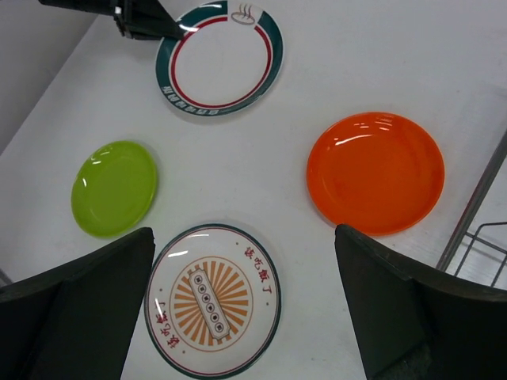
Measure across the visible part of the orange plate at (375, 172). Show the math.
Physical size ≈ 15.3 cm
Edges: (310, 151), (440, 194)
Size in pixels = √((440 - 310)² + (194 - 151)²) = 137 px
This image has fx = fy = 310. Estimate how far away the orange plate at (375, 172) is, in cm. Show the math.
Distance from the camera = focal length × physical size / size in pixels = 310 × 15.3 / 137 = 34.6 cm
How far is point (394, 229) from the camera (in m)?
0.34
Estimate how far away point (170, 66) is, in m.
0.51
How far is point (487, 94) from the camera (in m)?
0.36
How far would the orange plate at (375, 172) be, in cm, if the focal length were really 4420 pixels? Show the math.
Distance from the camera = focal length × physical size / size in pixels = 4420 × 15.3 / 137 = 493.6 cm
